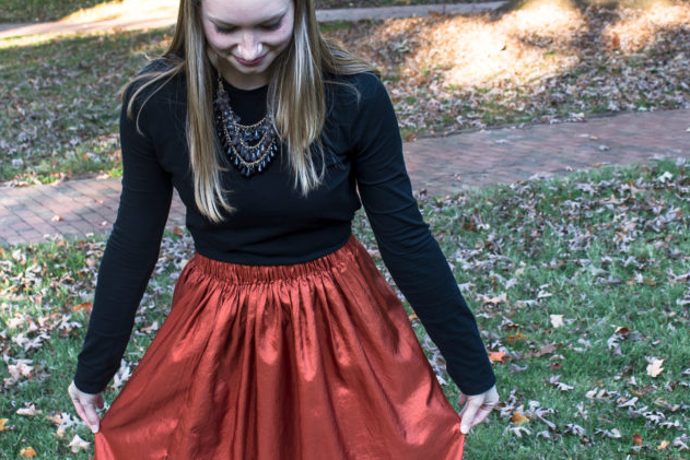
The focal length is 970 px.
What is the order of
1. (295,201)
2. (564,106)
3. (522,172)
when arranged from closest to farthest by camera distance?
(295,201)
(522,172)
(564,106)

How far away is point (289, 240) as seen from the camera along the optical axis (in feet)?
7.17

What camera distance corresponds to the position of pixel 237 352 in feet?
7.20

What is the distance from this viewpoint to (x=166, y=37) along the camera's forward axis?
49.1ft

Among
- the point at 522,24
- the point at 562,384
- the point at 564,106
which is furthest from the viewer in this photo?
the point at 522,24

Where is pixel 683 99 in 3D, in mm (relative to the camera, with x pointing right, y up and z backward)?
(3520, 1353, -10149)

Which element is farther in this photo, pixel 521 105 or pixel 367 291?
pixel 521 105

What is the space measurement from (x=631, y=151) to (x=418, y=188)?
2.04m

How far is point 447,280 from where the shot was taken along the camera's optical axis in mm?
2194

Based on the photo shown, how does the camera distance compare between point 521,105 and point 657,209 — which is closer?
point 657,209

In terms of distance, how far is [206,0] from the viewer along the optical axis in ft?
6.59

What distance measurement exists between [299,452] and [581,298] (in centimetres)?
335

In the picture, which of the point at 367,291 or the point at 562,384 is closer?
the point at 367,291

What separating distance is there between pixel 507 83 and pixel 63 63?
21.3 ft

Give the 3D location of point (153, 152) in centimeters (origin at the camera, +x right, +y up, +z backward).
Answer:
(-44, 18, -221)

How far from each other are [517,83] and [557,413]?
7447mm

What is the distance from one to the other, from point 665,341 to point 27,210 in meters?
4.81

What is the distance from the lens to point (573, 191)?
6.90 m

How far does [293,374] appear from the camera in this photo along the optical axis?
2.16m

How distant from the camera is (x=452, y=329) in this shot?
222 cm

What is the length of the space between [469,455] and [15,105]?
348 inches

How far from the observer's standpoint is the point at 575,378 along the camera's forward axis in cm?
446

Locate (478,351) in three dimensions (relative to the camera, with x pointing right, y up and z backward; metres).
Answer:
(0.31, -0.28, -2.24)
